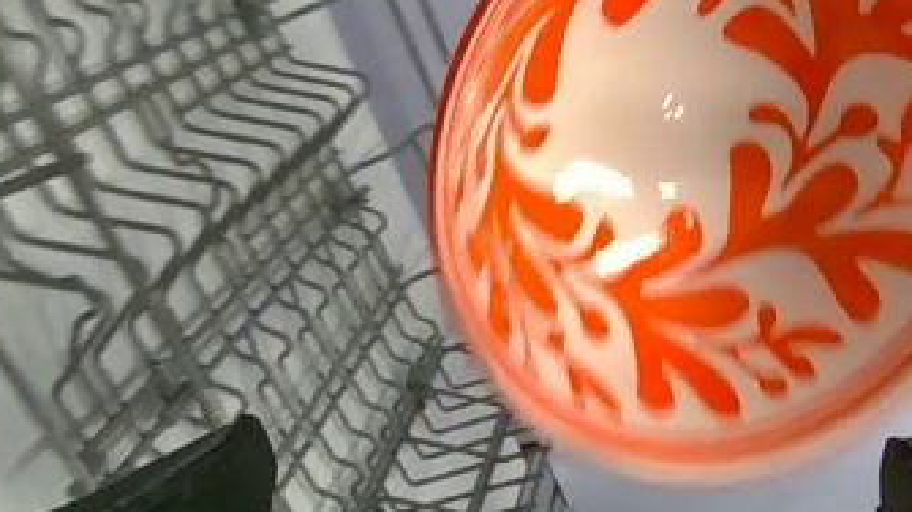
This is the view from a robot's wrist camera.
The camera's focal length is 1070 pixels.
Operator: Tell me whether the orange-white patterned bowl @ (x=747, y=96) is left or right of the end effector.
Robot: Right
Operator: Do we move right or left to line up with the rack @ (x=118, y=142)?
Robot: Left
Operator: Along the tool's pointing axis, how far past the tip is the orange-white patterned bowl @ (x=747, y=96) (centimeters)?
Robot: 7.7 cm
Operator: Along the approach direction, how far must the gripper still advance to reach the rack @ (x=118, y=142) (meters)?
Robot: 0.277 m
